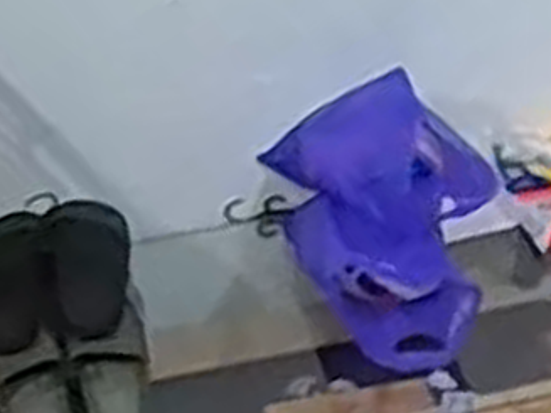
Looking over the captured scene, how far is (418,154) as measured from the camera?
5.944 ft

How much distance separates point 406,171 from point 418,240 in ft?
0.323

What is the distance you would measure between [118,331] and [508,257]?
654 millimetres

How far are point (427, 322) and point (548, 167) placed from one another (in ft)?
1.193

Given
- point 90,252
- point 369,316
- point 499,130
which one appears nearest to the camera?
point 90,252

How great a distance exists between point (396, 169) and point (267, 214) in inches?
12.74

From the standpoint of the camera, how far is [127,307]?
1.732 metres

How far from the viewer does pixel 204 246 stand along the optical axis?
2.114 metres

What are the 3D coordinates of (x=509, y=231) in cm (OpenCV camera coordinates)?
(35.5, 3.9, 204.8)

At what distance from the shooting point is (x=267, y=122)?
79.16 inches

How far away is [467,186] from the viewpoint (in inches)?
71.93

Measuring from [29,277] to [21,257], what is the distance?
0.100 ft

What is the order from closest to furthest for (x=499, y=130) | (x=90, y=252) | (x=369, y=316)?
1. (x=90, y=252)
2. (x=369, y=316)
3. (x=499, y=130)

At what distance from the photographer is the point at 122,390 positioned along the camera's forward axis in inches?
67.26

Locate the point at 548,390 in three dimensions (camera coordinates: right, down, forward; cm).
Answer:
(37.7, 25.5, 186.0)

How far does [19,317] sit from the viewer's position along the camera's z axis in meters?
1.734

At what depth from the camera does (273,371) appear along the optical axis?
207.0 cm

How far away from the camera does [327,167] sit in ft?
6.302

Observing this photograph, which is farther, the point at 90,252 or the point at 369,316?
the point at 369,316

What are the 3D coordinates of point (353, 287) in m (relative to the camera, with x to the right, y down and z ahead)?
(0.106, 0.112, 1.839)

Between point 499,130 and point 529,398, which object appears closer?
point 529,398

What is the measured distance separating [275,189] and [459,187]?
1.091 ft

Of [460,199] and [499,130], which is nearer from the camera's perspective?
[460,199]
